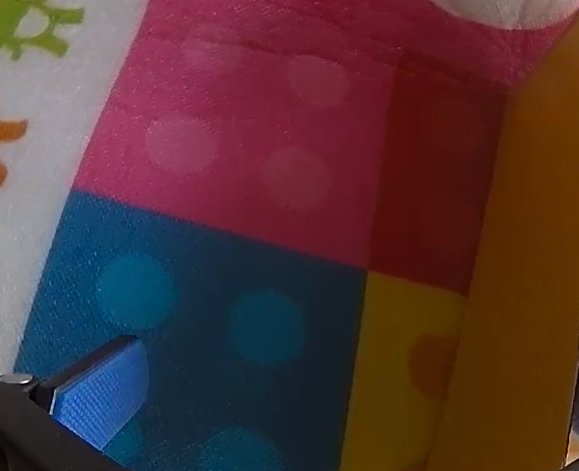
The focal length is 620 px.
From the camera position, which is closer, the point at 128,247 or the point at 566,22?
the point at 128,247

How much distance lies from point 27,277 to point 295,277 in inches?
3.37

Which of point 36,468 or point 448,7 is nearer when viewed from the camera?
point 36,468

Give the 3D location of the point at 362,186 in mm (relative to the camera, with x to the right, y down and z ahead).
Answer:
(26, -17, 218)

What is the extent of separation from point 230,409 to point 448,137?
0.131 m

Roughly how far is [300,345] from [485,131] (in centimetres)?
11.6

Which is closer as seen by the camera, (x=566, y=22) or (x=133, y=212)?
(x=133, y=212)

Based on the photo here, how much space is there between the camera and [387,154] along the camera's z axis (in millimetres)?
224

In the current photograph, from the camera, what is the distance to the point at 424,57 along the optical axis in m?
0.235

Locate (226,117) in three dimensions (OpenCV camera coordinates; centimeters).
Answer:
(-2.3, -4.1, 21.5)

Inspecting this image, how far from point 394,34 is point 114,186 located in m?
0.120

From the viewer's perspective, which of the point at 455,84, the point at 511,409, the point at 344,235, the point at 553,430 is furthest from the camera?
the point at 455,84

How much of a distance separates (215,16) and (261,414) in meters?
0.141

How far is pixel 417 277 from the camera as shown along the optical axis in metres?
0.211

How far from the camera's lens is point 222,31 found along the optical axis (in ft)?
0.727

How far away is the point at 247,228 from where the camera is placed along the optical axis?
20.3 cm

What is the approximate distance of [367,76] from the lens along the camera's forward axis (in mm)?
232

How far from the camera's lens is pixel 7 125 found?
0.637 feet

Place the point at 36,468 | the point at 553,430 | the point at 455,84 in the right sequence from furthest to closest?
the point at 455,84 > the point at 553,430 > the point at 36,468

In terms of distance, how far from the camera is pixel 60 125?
19.9 cm

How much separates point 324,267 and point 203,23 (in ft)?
0.329

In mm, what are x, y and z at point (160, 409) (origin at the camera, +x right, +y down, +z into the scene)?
(-39, 52, 176)

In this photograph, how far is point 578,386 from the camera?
0.114 m
